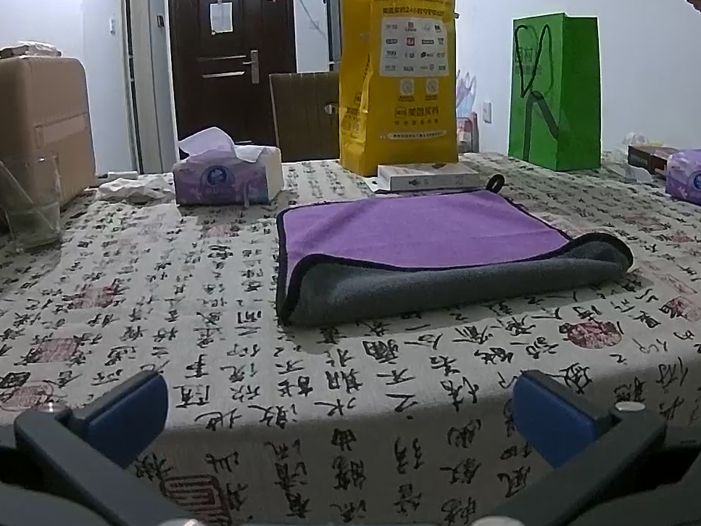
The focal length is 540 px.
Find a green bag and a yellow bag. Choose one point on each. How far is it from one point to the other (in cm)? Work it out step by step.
Green bag: pixel (555, 84), depth ~ 82.5 cm
Yellow bag: pixel (399, 41), depth ~ 77.5 cm
Gap in the image plane ~ 27.2 cm
Depth gap = 82.5 - 77.5 = 5.0 cm
Distance = sqrt(gap in the image plane**2 + depth gap**2) = sqrt(27.2**2 + 5.0**2) = 27.7 cm
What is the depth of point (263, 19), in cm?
459.7
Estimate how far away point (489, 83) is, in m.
2.206
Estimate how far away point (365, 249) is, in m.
0.504
